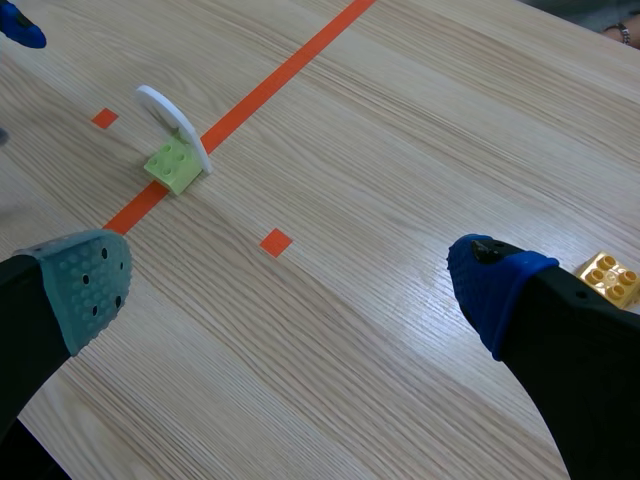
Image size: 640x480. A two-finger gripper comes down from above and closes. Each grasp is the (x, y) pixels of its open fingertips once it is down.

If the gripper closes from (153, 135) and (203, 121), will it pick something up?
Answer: Yes

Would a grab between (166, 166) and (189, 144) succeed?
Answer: No

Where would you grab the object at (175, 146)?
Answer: [[142, 136], [209, 116]]

